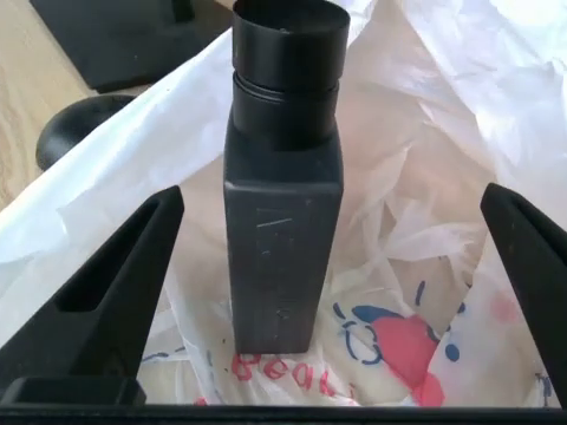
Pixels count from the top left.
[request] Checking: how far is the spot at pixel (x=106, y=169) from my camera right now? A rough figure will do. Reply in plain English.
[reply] It's roughly 15 centimeters from the lens.
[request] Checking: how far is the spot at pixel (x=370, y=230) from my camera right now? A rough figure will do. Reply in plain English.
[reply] It's roughly 22 centimeters from the lens.
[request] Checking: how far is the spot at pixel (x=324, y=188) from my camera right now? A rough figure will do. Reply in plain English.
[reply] It's roughly 10 centimeters from the lens.
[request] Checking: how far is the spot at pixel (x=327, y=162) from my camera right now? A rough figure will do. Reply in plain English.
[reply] It's roughly 10 centimeters from the lens.
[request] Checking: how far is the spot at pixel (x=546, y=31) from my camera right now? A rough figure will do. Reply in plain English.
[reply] It's roughly 13 centimeters from the lens.
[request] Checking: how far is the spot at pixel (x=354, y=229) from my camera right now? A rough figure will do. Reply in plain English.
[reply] It's roughly 22 centimeters from the lens.
